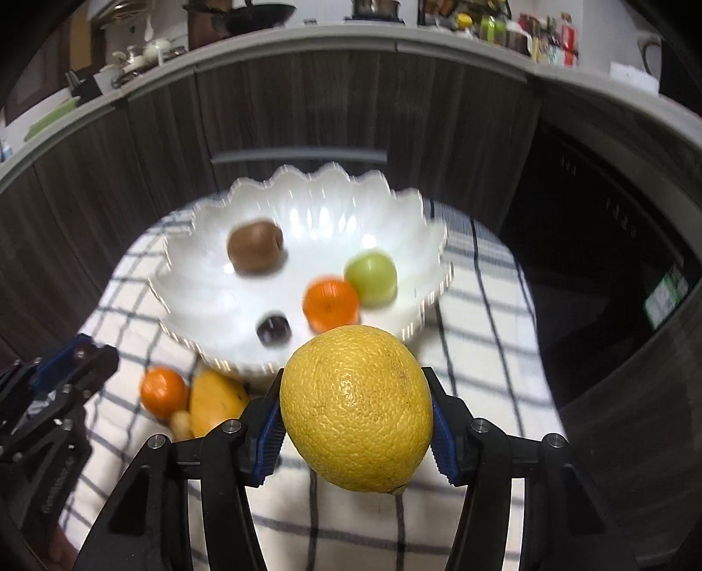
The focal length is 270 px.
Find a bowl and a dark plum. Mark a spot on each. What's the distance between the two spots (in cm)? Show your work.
Bowl: at (307, 202), depth ≈ 32.9 cm
Dark plum: at (273, 330), depth ≈ 21.5 cm
Offset in the image plane ≈ 15.2 cm
Depth offset = 32.9 - 21.5 = 11.4 cm
Distance = sqrt(offset in the image plane^2 + depth offset^2) = sqrt(15.2^2 + 11.4^2) = 19.0 cm
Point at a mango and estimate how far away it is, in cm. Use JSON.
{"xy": [215, 406], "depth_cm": 16.2}
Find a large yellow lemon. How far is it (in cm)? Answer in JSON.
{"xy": [356, 409], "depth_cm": 7.2}
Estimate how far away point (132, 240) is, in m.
0.80
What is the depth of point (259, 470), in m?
0.06
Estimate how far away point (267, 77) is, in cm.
52.0
